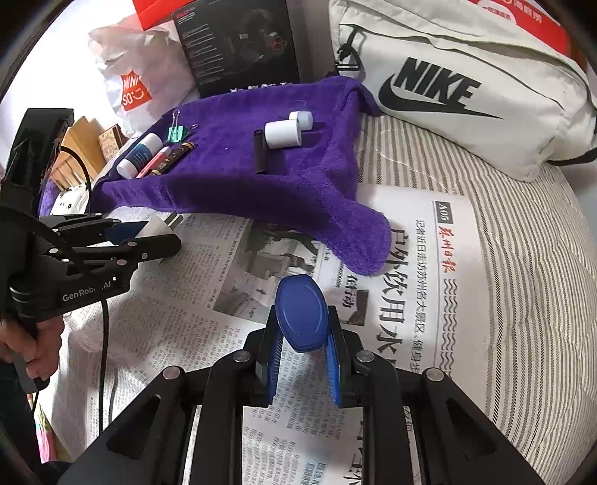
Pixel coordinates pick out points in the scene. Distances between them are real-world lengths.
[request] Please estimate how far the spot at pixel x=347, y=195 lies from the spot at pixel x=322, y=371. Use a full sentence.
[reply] The real-world distance between the spot at pixel x=347, y=195 and the spot at pixel x=322, y=371 is approximately 10.5 cm.
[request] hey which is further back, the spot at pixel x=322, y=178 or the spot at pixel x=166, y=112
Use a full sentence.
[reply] Between the spot at pixel x=322, y=178 and the spot at pixel x=166, y=112, the more distant from the lens is the spot at pixel x=166, y=112.
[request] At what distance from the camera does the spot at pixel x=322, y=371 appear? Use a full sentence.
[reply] From the lens, the spot at pixel x=322, y=371 is about 11.1 cm away.
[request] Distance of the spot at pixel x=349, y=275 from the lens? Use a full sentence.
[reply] By my estimate, the spot at pixel x=349, y=275 is 13.9 cm from the camera.
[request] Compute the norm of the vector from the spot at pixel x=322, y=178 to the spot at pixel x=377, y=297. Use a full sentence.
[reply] The 3D distance between the spot at pixel x=322, y=178 and the spot at pixel x=377, y=297 comes to 7.7 cm.
